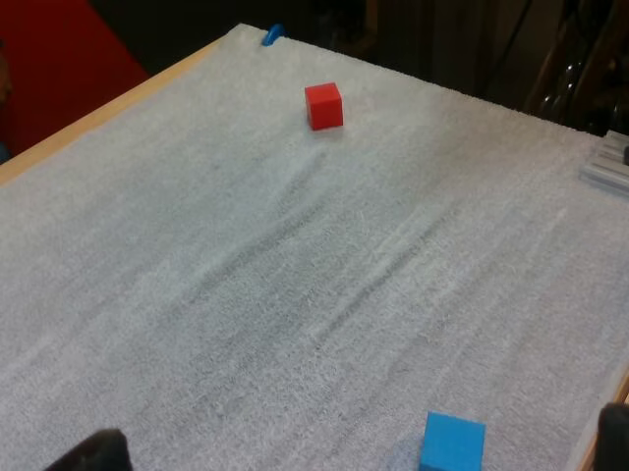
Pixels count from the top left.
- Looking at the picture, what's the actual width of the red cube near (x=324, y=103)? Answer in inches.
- About 1.4 in.
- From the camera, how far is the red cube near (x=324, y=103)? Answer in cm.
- The camera is 63.6 cm from the red cube near (x=324, y=103).
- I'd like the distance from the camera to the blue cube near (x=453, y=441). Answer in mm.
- I'd say 387 mm.
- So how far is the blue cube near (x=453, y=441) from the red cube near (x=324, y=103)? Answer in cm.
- About 38.2 cm, straight-line.
